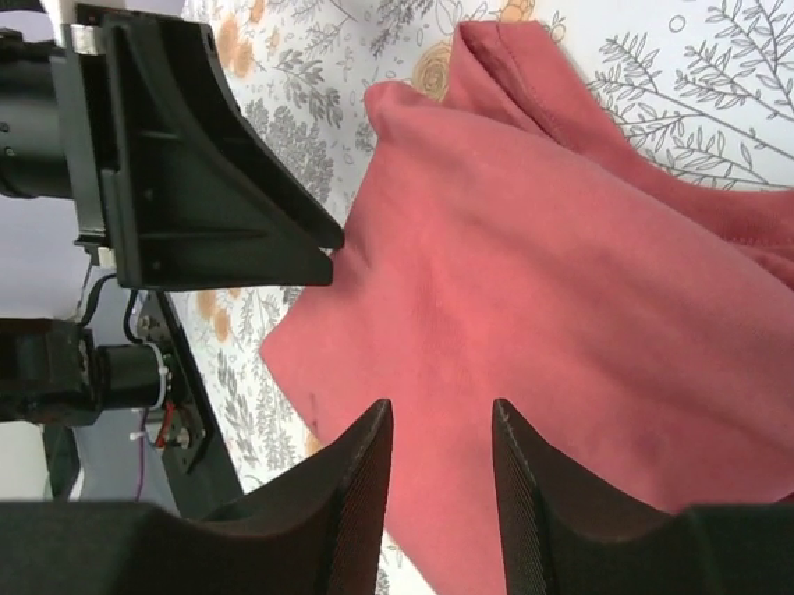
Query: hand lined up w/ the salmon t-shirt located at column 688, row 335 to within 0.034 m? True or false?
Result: False.
